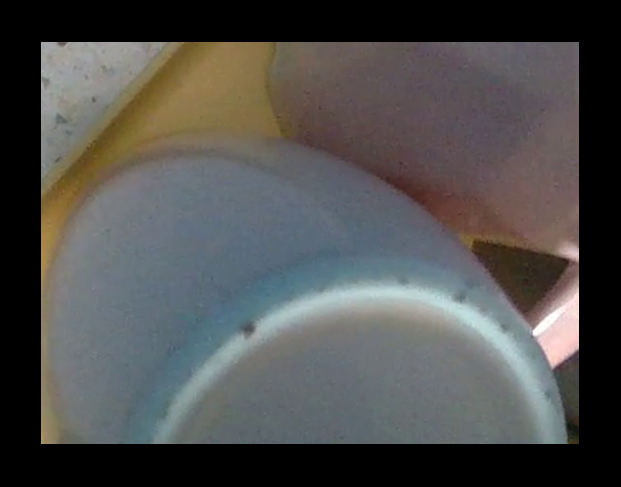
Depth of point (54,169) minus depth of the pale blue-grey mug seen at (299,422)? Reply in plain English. 78 mm, approximately.
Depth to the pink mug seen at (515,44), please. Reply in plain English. It's 78 mm away.
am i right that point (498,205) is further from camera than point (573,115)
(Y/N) Y
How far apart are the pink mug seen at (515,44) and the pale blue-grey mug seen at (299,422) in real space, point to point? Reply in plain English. About 50 mm.
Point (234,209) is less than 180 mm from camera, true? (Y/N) Y
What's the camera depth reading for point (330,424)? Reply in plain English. It's about 66 mm away.
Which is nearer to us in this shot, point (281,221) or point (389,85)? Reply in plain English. Point (281,221) is closer.
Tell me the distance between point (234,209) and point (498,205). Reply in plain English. About 40 mm apart.
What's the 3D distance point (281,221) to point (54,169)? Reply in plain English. Straight line: 88 mm.
